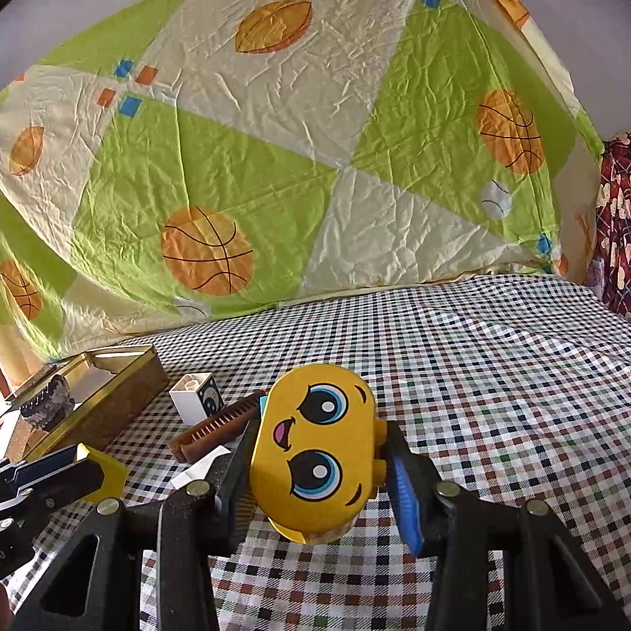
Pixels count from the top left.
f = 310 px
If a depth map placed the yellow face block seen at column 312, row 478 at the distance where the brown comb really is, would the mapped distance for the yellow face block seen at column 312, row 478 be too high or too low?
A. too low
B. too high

B

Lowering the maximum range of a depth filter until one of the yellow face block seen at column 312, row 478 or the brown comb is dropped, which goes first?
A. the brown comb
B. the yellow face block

A

